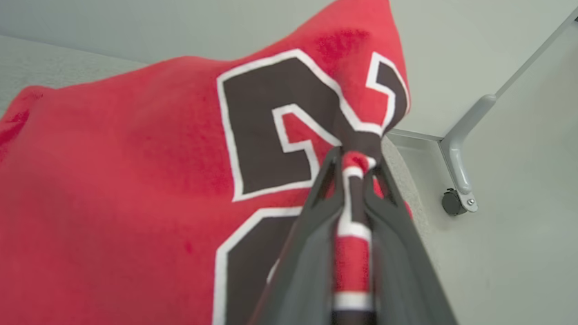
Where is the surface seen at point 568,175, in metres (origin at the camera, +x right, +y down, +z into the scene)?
(0.982, 0.055, 1.075)

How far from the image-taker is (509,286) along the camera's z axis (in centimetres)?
75.0

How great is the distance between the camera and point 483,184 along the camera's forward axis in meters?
0.922

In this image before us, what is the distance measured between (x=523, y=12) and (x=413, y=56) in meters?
0.210

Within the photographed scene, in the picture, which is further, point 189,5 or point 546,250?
point 546,250

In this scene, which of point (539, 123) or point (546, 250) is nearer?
point (546, 250)

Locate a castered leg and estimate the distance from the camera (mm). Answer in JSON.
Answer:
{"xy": [456, 160], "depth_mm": 794}

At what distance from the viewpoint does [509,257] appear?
79.8 cm

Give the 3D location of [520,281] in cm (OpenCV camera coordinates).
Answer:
(54.8, 28.9, 76.5)

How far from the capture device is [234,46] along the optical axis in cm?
59.8

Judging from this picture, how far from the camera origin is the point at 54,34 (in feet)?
1.902

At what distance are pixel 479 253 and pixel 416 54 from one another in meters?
0.506

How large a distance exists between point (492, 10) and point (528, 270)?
25.24 inches

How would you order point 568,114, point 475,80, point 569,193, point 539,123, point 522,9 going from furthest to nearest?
point 568,114, point 539,123, point 569,193, point 475,80, point 522,9

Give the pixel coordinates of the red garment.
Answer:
[126, 212]

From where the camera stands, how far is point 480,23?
0.557 m

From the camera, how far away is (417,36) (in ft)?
1.904

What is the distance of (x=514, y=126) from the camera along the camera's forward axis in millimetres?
1150

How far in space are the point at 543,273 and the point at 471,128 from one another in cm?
41.5
